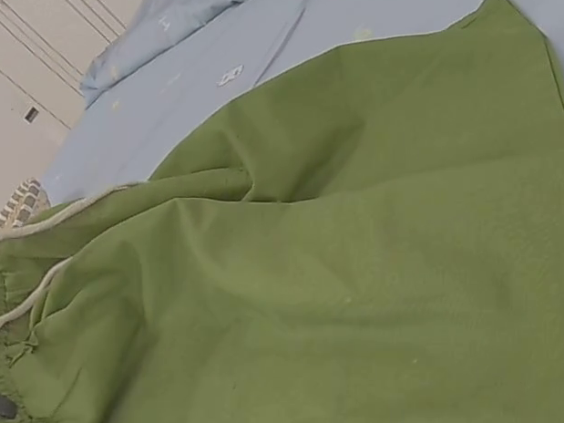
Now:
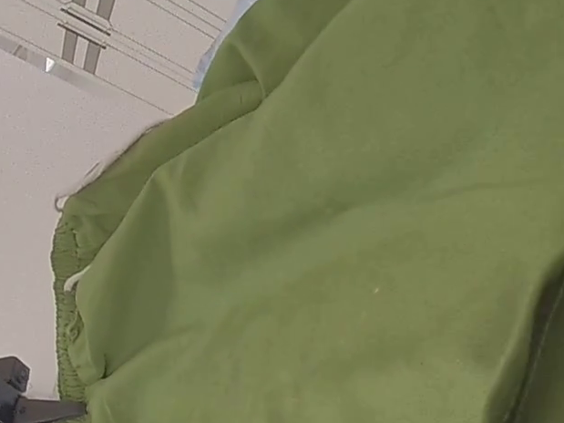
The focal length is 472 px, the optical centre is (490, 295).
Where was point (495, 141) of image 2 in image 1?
[468, 307]
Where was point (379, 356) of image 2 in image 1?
[386, 421]
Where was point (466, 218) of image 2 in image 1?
[448, 348]
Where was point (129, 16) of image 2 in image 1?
out of view
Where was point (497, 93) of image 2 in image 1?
[473, 279]
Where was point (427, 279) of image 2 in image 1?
[421, 379]
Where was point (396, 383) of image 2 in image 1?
out of view
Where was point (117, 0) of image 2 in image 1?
out of view
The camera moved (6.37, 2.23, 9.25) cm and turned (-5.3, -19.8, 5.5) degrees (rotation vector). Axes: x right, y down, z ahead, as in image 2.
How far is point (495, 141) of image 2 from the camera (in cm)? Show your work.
Match in image 1: (468, 307)
Lens distortion: small
Without the rotation = (468, 307) rotated by (5.3, 19.8, -5.5) degrees = (635, 256)
Disparity in x = 635 - 495 = 140 px
Pixels from centre = 635 - 490 = 145 px
Depth = (focal length * move right - pixels from centre * move ahead) / disparity = (472 * 6.37 - 145 * 9.25) / 140 = (3006.64 - 1341.25) / 140 = 1665.39 / 140 = 11.9 cm
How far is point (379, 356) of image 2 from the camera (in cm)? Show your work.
Match in image 1: (386, 421)
Lens distortion: small
Without the rotation = (386, 421) rotated by (5.3, 19.8, -5.5) degrees = (561, 375)
Disparity in x = 561 - 379 = 182 px
Pixels from centre = 561 - 490 = 71 px
Depth = (focal length * move right - pixels from centre * move ahead) / disparity = (472 * 6.37 - 71 * 9.25) / 182 = (3006.64 - 656.75) / 182 = 2349.89 / 182 = 12.9 cm
